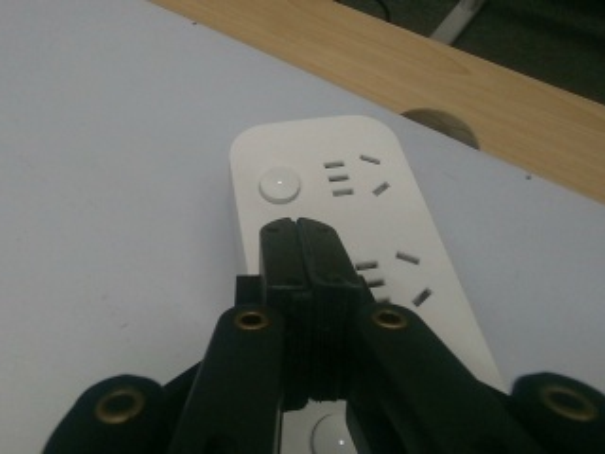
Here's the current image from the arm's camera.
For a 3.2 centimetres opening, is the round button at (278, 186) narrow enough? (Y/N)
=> Y
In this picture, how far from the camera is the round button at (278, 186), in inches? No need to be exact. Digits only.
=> 6
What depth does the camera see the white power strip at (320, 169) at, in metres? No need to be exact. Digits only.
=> 0.15
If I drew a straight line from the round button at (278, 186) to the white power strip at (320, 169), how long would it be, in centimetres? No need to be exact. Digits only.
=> 2
